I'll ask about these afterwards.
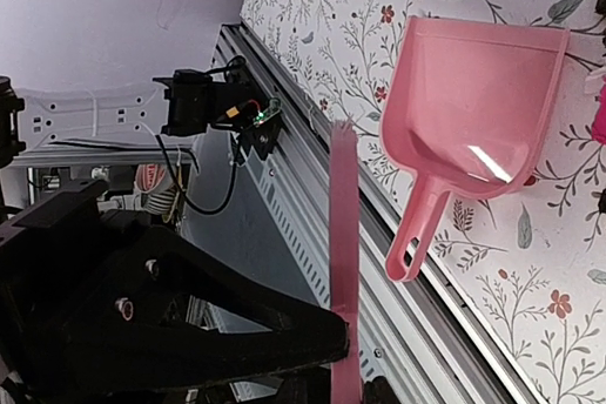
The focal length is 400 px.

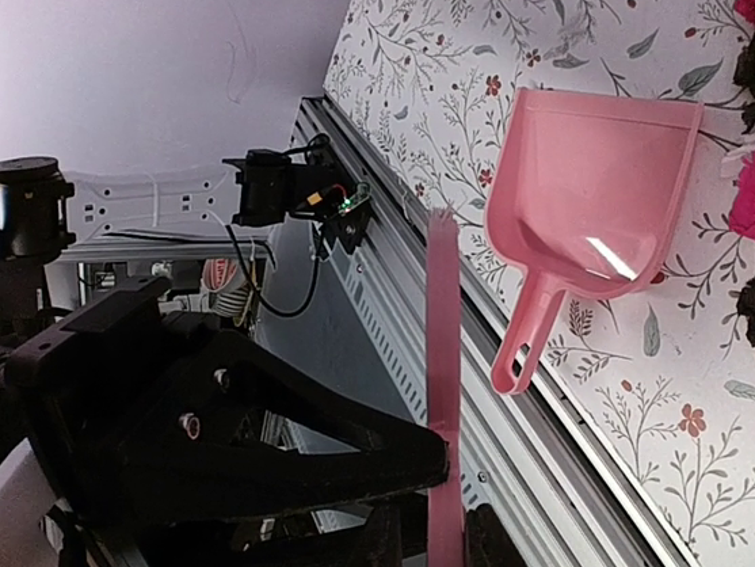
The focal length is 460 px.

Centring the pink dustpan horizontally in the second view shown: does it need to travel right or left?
Left
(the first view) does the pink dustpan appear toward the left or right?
Right
